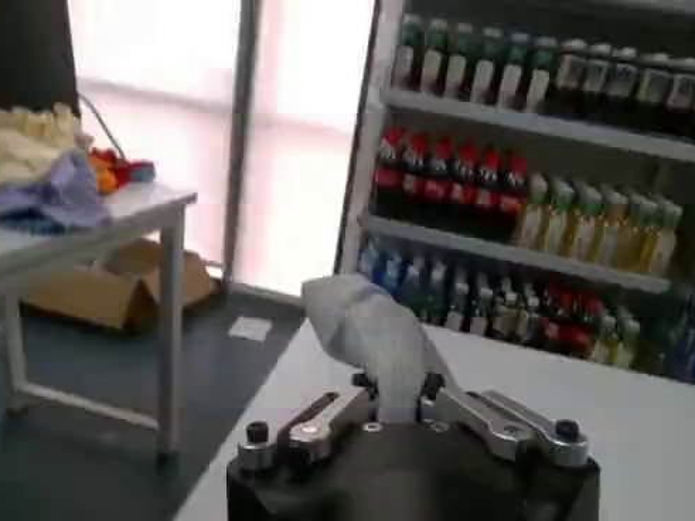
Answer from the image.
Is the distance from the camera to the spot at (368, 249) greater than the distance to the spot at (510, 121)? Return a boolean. true
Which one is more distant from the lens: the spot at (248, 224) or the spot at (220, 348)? the spot at (248, 224)
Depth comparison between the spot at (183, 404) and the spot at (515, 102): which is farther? the spot at (183, 404)
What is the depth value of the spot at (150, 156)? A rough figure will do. 2.2 m
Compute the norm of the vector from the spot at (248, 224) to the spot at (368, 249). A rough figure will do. 0.8 m
